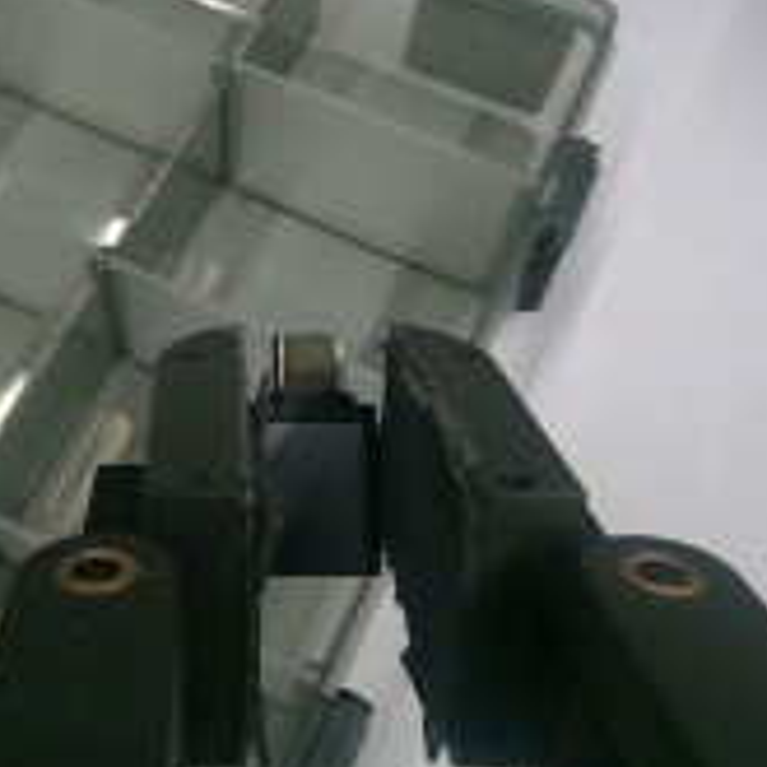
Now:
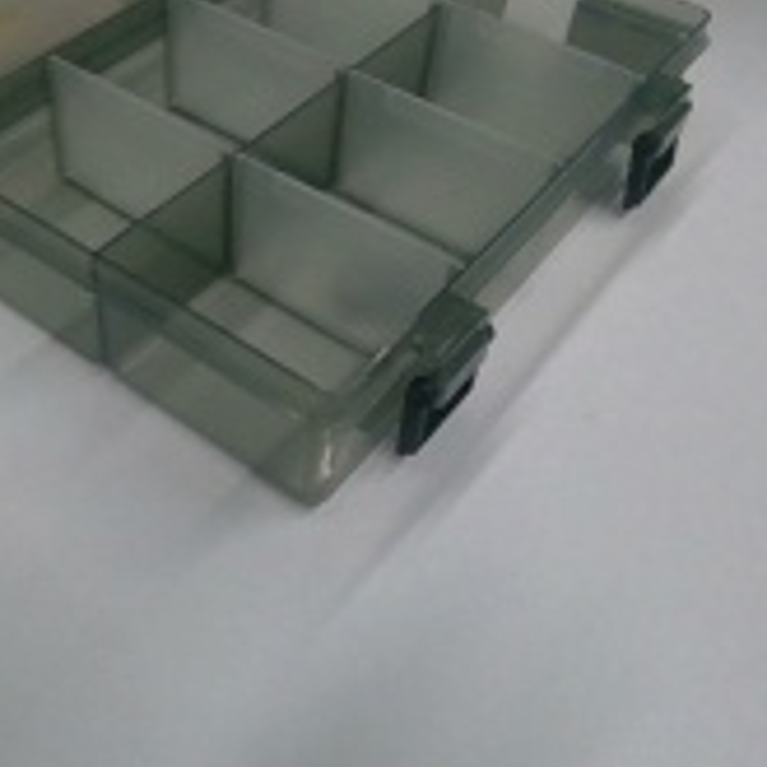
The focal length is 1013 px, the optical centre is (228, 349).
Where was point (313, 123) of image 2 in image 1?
[74, 344]
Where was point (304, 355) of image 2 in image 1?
hidden
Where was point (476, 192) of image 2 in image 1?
hidden
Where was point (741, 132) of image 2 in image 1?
[653, 106]
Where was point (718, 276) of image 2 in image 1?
[646, 385]
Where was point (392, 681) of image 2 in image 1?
out of view
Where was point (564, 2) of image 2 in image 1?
out of view
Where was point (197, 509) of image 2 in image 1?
out of view
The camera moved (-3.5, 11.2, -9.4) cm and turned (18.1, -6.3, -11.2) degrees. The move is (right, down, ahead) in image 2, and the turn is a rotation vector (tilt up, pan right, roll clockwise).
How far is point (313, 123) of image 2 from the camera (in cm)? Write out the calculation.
Same point in image 1: (74, 344)
Lens distortion: small
Without the rotation = (74, 344) rotated by (-18.1, 6.3, 11.2) degrees = (154, 650)
Disparity in y = 650 − 123 = 527 px
Pixels from centre = 650 − 349 = 301 px
Depth = (focal length × move down − pixels from centre × move ahead) ÷ disparity = (1013 × 11.2 − 301 × (-9.4)) ÷ 527 = (11345.6 − (-2829.4)) ÷ 527 = 14175 ÷ 527 = 26.9 cm
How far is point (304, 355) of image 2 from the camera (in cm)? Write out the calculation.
Same point in image 1: hidden, so can't triangulate
Estimated depth ≈ 25.6 cm
